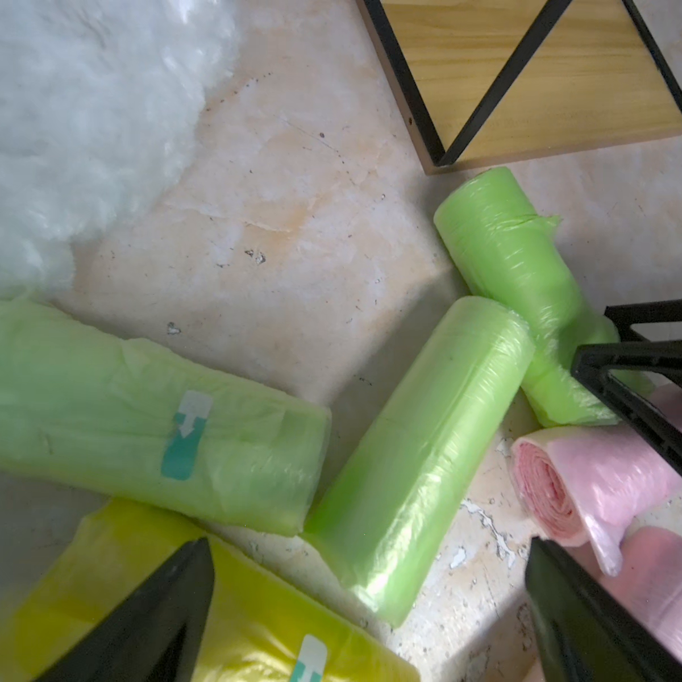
**what's the side-to-side gap from the fingers to the yellow roll at (x=263, y=626)**
38 mm to the left.

**Gripper-to-green roll at (x=510, y=260) alignment offset, please.**
69 mm to the right, then 35 mm up.

**I'm the arm. In my wrist camera, how far is the yellow roll at (x=263, y=626) above or below where I'm pointing?**
48 mm down.

**Tell me how much farther the gripper must advance to line up with the yellow roll at (x=263, y=626).**
Roughly 11 mm.

